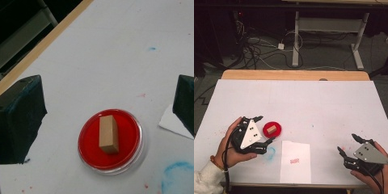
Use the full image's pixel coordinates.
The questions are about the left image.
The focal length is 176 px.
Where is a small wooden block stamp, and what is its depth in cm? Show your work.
Location: (109, 134)
Opposite edges: (108, 115), (108, 153)
Apparent size = 153 − 115 = 38 px
True size ≈ 4.1 cm
Depth = focal length × true size / apparent size = 176 × 4.1 / 38 = 19.0 cm
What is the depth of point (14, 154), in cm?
7.4
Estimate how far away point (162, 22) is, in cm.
32.1
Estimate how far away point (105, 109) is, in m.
0.25
